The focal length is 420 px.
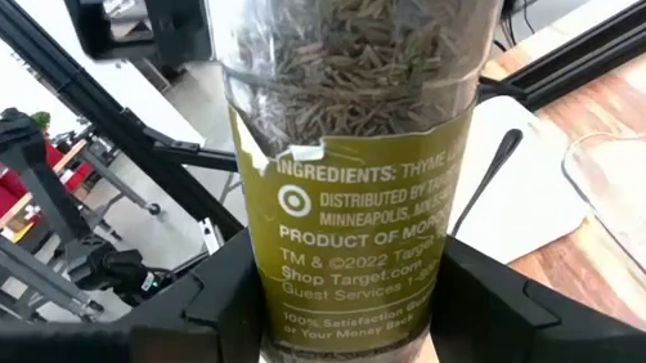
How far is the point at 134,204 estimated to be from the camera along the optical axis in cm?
415.5

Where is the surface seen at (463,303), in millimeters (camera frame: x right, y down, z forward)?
(26, 23, 79)

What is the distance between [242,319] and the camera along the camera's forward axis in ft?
0.241

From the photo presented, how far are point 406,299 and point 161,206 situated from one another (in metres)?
3.966

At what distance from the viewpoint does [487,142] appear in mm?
465

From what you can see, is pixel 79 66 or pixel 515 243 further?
pixel 79 66

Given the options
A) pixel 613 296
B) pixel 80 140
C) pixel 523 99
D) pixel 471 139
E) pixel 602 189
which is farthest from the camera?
pixel 80 140

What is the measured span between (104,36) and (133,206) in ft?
14.653

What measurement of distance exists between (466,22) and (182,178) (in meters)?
0.579

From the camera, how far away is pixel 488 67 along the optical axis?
651 millimetres

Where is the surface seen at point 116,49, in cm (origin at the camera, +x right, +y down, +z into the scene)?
(-8.8, -5.6, 17.2)

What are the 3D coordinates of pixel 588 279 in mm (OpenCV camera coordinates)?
(209, 77, 338)

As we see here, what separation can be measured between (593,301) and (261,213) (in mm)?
342

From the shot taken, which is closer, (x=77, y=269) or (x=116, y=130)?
(x=116, y=130)

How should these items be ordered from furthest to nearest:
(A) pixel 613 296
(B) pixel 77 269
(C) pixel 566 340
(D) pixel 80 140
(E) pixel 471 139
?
(D) pixel 80 140, (B) pixel 77 269, (E) pixel 471 139, (A) pixel 613 296, (C) pixel 566 340

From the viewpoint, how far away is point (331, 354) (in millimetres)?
82

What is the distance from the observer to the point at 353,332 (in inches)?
3.10

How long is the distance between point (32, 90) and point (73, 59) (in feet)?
14.101

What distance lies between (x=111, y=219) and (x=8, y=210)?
163.9 cm

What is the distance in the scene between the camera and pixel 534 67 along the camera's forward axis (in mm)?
549

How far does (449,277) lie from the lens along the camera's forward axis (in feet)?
0.278

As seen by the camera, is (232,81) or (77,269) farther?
(77,269)

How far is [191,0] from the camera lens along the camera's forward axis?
0.144 meters
